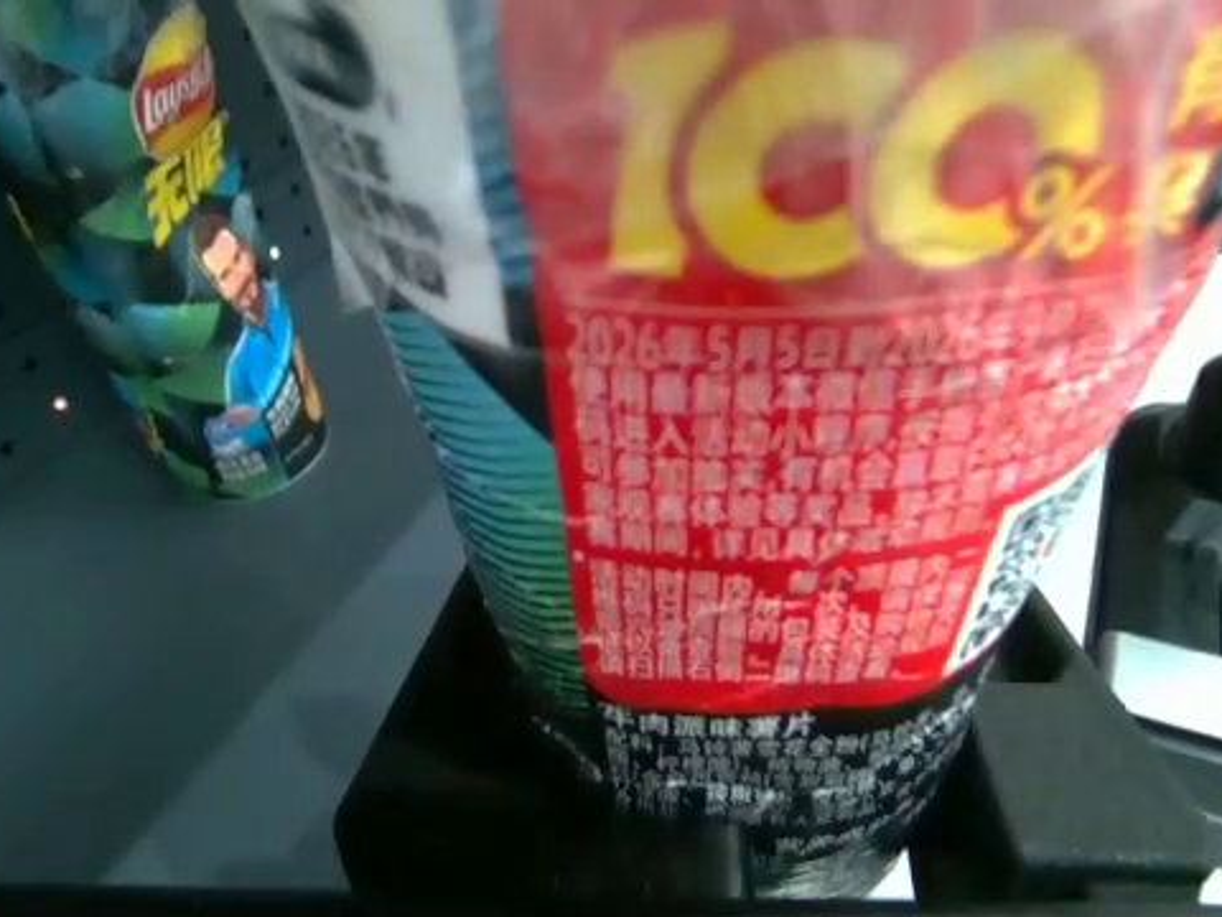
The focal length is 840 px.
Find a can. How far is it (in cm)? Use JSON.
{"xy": [82, 77], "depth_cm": 20.5}
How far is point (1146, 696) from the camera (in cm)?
41.9
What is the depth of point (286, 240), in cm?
42.2
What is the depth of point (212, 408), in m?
0.288
